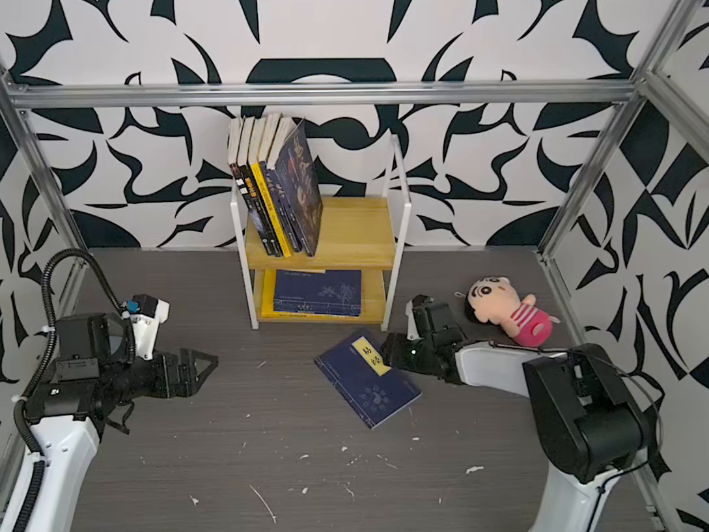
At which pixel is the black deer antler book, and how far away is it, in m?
(263, 213), 0.860 m
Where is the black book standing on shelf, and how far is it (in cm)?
(237, 170), 80.0 cm
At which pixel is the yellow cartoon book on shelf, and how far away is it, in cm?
(269, 308), 106.3 cm
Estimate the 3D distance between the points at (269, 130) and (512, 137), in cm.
54.4
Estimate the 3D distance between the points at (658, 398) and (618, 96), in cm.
58.3
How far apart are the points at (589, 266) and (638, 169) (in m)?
0.23
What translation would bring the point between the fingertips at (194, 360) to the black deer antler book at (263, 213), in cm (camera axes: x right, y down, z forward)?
10.6, -24.7, 6.6
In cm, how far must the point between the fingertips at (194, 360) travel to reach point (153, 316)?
11.5
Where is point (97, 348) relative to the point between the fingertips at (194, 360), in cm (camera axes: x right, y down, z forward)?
-9.1, -3.5, -16.3
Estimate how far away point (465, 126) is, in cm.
103.9
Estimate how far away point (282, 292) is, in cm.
106.4
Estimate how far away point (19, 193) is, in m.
1.05
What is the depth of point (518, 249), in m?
1.28
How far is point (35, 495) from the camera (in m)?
0.46
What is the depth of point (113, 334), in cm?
65.9
